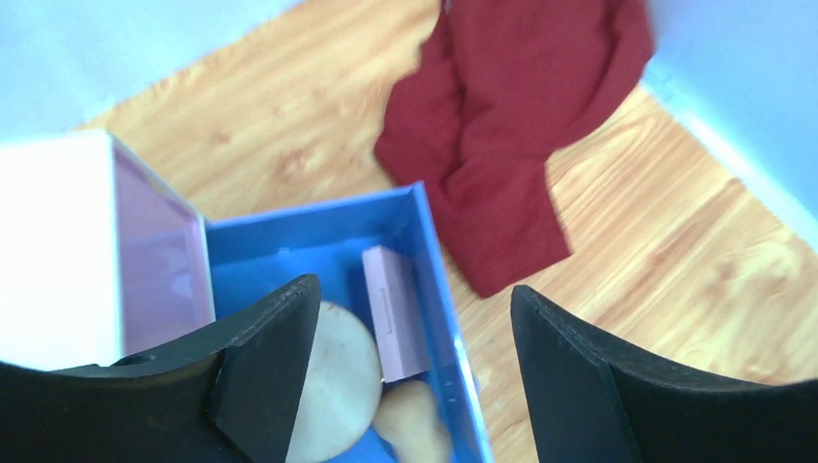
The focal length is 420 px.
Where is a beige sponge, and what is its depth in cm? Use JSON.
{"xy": [416, 429], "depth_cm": 22.8}
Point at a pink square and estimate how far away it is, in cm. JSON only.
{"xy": [395, 313], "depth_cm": 24.3}
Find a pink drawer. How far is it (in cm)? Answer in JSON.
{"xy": [160, 251], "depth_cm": 15.3}
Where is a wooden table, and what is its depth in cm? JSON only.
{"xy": [675, 260], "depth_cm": 40.5}
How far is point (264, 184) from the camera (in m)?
0.379
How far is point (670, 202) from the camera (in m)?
0.422
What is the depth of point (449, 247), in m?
0.364
